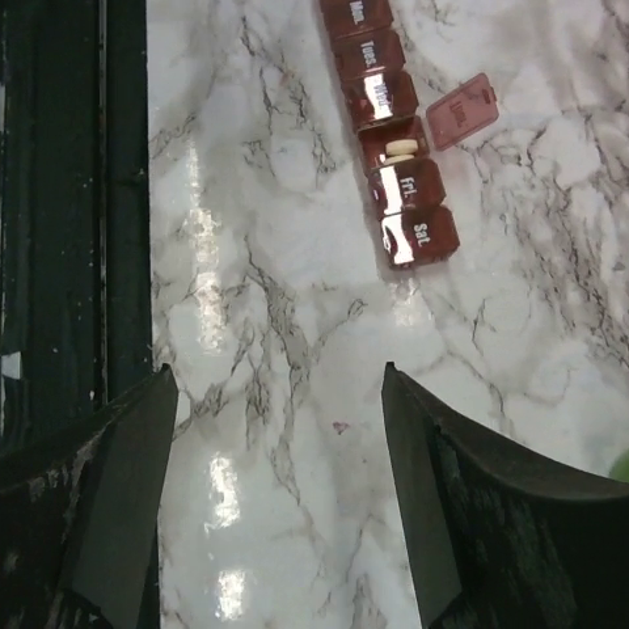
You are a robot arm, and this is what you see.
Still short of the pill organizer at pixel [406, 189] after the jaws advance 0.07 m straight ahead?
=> Yes
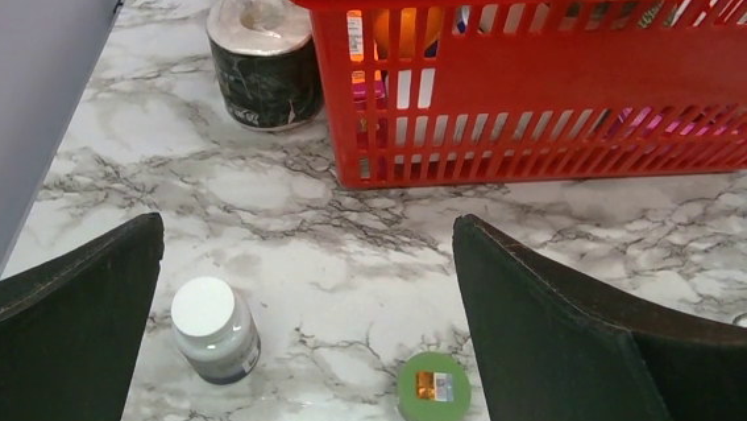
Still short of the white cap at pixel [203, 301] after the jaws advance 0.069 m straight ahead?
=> No
